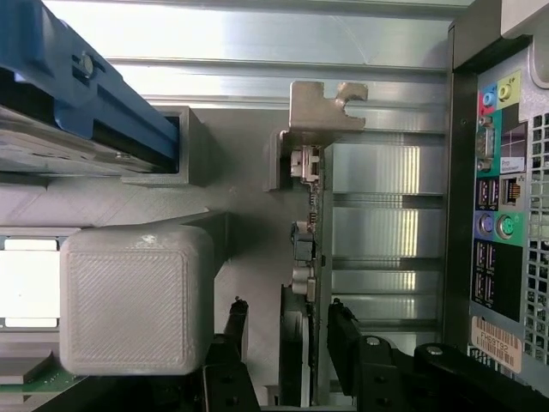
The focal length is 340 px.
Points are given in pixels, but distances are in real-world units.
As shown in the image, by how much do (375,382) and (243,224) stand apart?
13.2 cm

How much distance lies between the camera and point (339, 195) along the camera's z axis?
213mm

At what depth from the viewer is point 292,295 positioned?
0.469 ft

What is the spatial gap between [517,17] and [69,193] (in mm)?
247

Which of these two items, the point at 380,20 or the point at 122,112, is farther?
the point at 380,20

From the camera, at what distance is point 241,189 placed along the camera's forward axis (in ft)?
0.67

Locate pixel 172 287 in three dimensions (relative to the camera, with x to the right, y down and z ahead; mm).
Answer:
(-19, 15, 64)

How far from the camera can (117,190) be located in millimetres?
200

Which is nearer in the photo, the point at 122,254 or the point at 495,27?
the point at 122,254

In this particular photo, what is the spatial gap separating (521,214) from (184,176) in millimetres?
164

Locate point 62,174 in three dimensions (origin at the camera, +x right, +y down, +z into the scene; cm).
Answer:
(-12.4, -2.1, 19.6)

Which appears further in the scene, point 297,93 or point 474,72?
point 474,72

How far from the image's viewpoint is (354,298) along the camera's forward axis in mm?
215

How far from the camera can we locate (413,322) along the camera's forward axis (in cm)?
21.5

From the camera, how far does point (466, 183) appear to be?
197mm

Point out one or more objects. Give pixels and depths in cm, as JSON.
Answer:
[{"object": "grey block", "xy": [136, 300], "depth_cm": 6.4}]

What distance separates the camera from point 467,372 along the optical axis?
86 mm

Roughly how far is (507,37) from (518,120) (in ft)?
0.13
